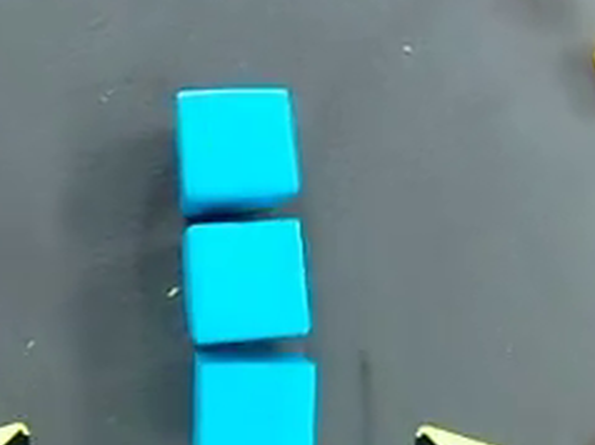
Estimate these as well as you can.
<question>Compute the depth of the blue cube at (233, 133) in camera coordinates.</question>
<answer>Approx. 138 mm.</answer>
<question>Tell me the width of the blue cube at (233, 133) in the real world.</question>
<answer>Approx. 31 mm.</answer>
